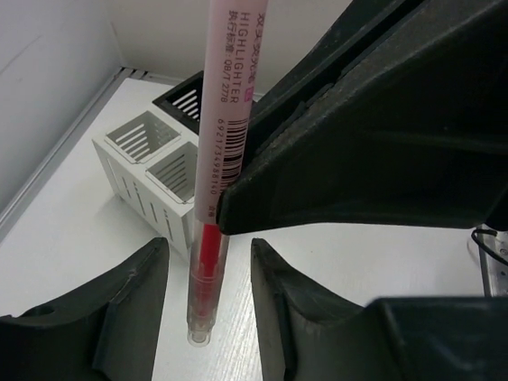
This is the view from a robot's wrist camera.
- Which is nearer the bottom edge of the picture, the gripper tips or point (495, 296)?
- point (495, 296)
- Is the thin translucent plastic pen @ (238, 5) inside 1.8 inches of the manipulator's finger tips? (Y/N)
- N
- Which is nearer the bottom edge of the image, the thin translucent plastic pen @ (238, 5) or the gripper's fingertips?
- the gripper's fingertips
